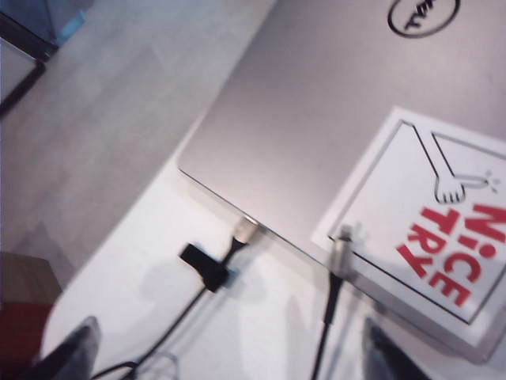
Question: Give me the depth of the silver laptop.
Options: 0.410 m | 0.216 m
Answer: 0.216 m

Question: Sideways, where's the silver laptop compared to the fingertips?
Options: right 0.067 m | left 0.067 m
Answer: right 0.067 m

Question: Seen from my wrist camera, is the silver laptop above or below my line, and how far? (Unit: m)
Answer: Up 0.013 m

